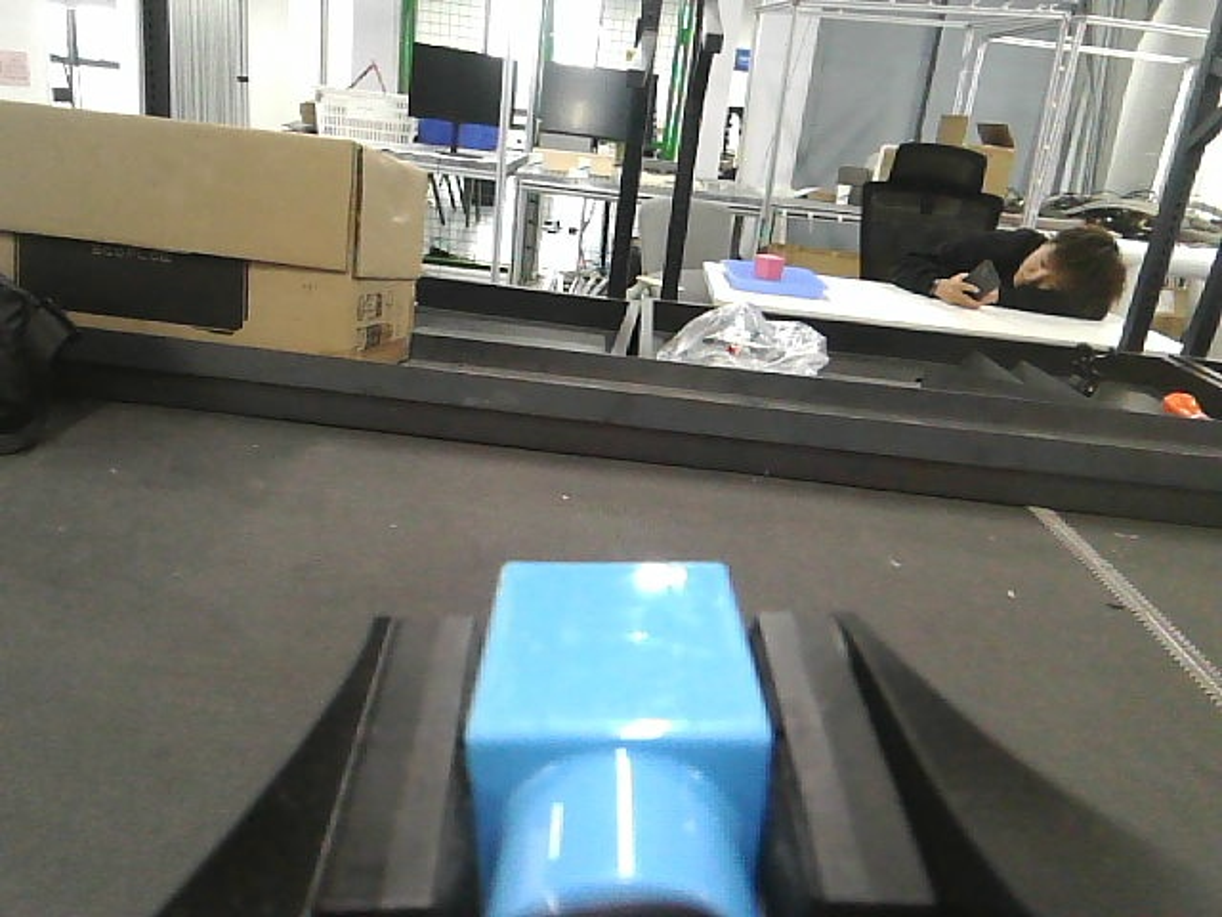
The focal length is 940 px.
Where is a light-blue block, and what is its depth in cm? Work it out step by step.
Pixel: (621, 734)
Endpoints: (466, 740), (770, 740)
Size in pixels = 770 - 466 = 304 px
Real size ≈ 2.7 cm
Distance = focal length · real size / size in pixels = 940 · 2.7 / 304 = 8.3 cm
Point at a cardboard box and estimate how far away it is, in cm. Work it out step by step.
Pixel: (273, 239)
Endpoints: (194, 337), (217, 126)
Size in pixels = √((217 - 194)² + (337 - 126)²) = 212 px
Real size ≈ 21.4 cm
Distance = focal length · real size / size in pixels = 940 · 21.4 / 212 = 94.9 cm
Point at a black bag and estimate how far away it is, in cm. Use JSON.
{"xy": [35, 329], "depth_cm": 86.6}
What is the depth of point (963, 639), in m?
0.71
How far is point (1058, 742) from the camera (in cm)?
60.6
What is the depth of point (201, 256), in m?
0.97
